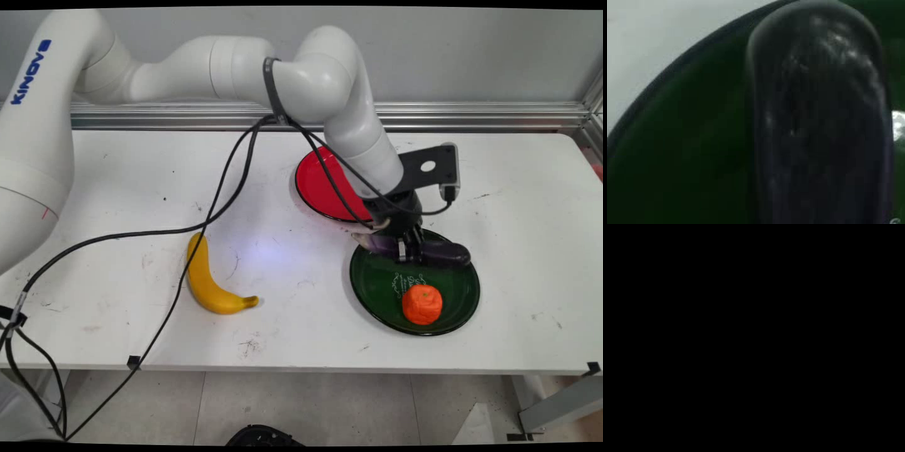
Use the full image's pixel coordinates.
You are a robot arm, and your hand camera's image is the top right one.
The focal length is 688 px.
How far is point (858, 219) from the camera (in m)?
0.15
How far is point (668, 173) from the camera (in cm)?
24.4
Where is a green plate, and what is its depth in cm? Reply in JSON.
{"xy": [664, 214], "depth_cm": 24.4}
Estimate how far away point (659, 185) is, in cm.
24.3
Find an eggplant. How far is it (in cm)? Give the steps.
Location: (824, 191)
Opposite edges: (757, 191), (890, 181)
Size in the image = sqrt((890 - 757)^2 + (191 - 181)^2) = 133 px
Physical size ≈ 3.0 cm
Distance from the camera = focal length * physical size / size in the image = 688 * 3.0 / 133 = 15.5 cm
